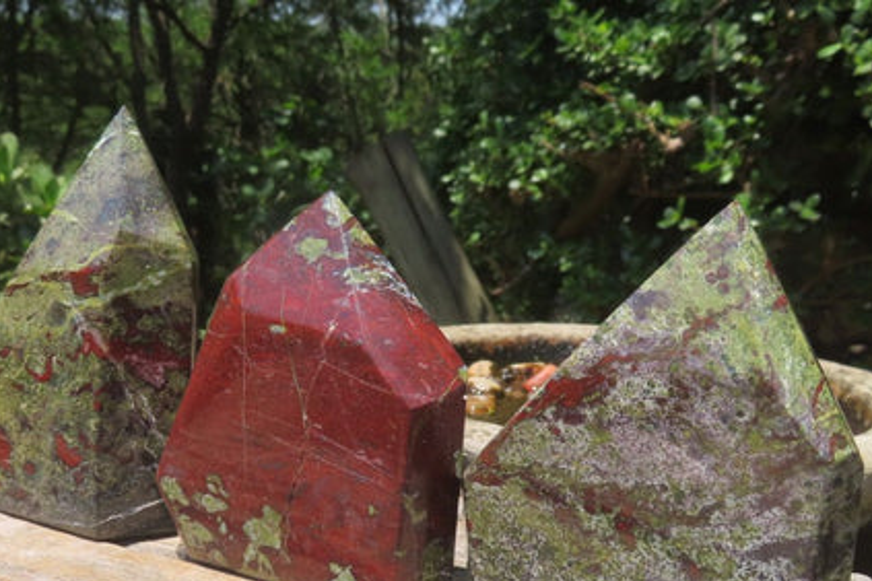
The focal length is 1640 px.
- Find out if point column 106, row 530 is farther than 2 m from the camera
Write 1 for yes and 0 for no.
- 0
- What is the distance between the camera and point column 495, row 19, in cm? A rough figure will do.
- The depth is 261 cm.
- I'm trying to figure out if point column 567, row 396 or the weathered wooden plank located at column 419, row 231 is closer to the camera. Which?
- Going with point column 567, row 396.
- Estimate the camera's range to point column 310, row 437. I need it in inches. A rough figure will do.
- 49 in from the camera.
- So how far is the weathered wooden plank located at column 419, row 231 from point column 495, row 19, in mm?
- It comes to 369 mm.
